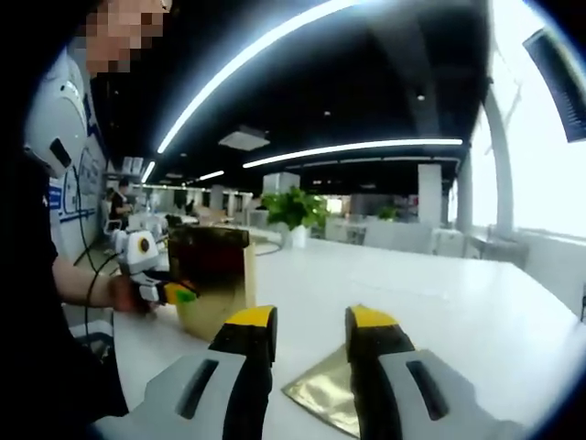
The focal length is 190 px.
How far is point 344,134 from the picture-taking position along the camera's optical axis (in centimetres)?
376.4

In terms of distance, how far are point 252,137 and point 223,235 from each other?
4.12 metres

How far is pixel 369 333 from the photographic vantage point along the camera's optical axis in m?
0.08

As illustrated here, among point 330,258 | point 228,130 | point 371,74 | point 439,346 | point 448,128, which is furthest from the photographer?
point 228,130

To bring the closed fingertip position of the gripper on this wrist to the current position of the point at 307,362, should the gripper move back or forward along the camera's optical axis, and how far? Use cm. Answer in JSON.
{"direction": "forward", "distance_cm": 8.1}

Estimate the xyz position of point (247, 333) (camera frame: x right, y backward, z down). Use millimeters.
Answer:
(-26, -72, 49)

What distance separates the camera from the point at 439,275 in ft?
1.82

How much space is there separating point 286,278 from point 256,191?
5.18 m

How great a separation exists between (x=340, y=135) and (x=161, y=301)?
4.22 m

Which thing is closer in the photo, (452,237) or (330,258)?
(330,258)

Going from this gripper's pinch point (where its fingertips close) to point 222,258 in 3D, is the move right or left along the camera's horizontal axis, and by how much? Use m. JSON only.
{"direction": "left", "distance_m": 0.111}

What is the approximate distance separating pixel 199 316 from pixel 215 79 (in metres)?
2.60

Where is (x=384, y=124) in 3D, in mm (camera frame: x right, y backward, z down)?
(1440, -3127, -1811)

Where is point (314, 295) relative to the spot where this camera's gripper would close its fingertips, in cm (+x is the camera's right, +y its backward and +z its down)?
(0.6, -30.9, 12.1)

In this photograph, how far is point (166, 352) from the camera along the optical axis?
6.46 inches

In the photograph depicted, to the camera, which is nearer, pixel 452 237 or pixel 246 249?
pixel 246 249

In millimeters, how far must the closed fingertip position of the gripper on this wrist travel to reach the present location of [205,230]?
163

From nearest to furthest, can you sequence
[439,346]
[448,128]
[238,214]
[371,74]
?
[439,346] → [371,74] → [448,128] → [238,214]

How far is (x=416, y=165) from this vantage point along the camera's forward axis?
5010mm

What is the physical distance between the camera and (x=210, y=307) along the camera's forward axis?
0.22 meters

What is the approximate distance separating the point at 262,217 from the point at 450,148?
475.3cm

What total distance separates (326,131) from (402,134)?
1.59 metres

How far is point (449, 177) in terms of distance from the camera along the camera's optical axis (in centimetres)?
482.3

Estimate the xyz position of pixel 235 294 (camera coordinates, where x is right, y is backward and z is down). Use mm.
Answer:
(-87, -213, 90)

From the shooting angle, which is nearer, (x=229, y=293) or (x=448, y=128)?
(x=229, y=293)

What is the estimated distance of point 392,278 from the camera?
1.854ft

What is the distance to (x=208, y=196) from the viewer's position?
534.3 cm
